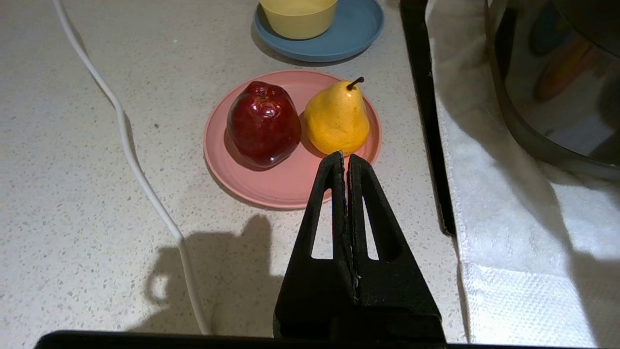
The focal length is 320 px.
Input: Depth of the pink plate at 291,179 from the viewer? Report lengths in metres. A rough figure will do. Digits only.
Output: 0.33
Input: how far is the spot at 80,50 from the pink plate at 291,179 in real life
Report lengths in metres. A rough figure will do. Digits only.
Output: 0.37
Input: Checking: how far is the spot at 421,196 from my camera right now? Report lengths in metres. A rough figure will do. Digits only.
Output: 0.32
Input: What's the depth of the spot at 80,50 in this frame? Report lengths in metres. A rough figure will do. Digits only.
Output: 0.44
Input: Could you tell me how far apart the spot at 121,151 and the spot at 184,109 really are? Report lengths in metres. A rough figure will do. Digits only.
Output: 0.09
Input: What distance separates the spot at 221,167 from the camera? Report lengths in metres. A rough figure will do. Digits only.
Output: 0.32
